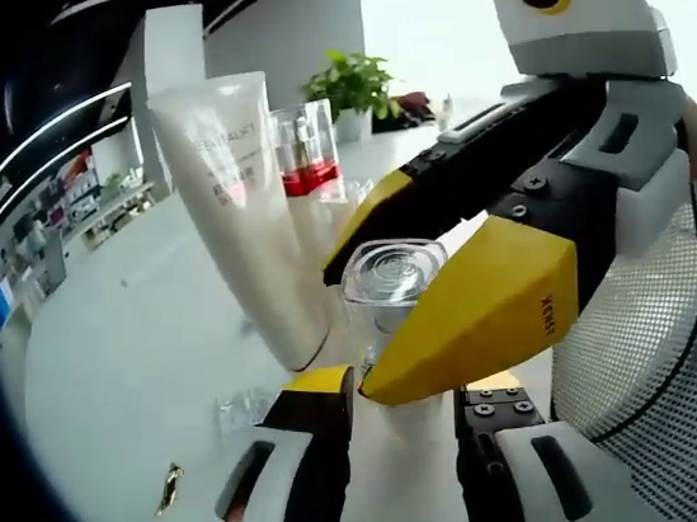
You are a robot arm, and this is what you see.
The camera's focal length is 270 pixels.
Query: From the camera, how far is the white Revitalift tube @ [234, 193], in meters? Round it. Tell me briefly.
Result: Approximately 0.10 m.
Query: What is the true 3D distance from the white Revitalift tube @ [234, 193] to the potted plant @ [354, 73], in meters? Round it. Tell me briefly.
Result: Around 0.92 m.
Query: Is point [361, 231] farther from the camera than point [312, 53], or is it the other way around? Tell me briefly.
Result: point [312, 53]
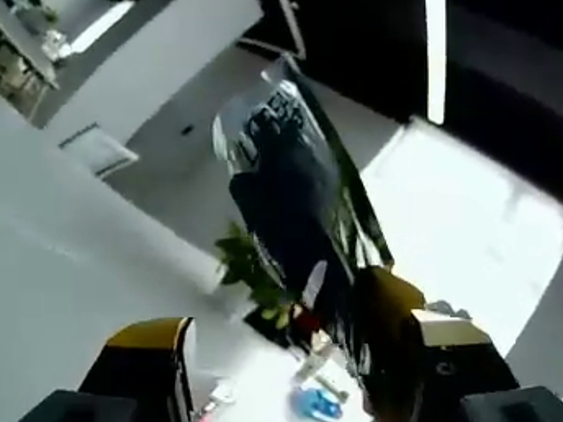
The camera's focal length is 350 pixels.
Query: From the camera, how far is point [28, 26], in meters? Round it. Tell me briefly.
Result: Approximately 2.66 m.
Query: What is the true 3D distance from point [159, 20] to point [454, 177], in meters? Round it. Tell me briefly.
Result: Around 2.67 m.
